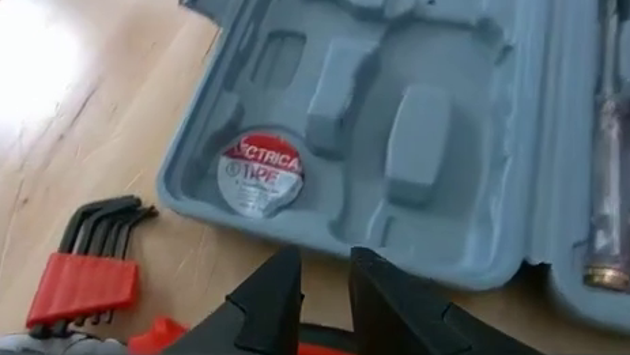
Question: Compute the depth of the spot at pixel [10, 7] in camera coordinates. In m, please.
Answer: 0.248

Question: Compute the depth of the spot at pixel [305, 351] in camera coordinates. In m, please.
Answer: 0.138

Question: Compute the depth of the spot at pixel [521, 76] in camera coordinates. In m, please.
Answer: 0.171

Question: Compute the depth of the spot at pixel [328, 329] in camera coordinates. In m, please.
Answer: 0.145

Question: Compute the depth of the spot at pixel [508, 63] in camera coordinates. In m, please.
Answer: 0.185

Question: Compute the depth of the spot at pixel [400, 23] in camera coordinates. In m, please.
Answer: 0.201

